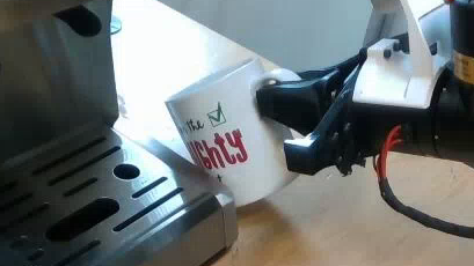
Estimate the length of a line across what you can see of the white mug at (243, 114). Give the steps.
Physical size ~ 9.6 cm
Endpoints: (222, 71), (280, 188)
Apparent size = sqrt((280 - 222)**2 + (188 - 71)**2) = 131 px
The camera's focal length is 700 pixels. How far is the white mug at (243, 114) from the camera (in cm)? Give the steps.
Distance from the camera = focal length * physical size / apparent size = 700 * 9.6 / 131 = 51.3 cm
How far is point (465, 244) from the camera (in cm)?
58.9
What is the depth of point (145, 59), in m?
0.722
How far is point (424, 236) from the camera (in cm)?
58.9
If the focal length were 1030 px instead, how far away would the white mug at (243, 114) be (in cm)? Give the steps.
Distance from the camera = focal length * physical size / apparent size = 1030 * 9.6 / 131 = 75.5 cm
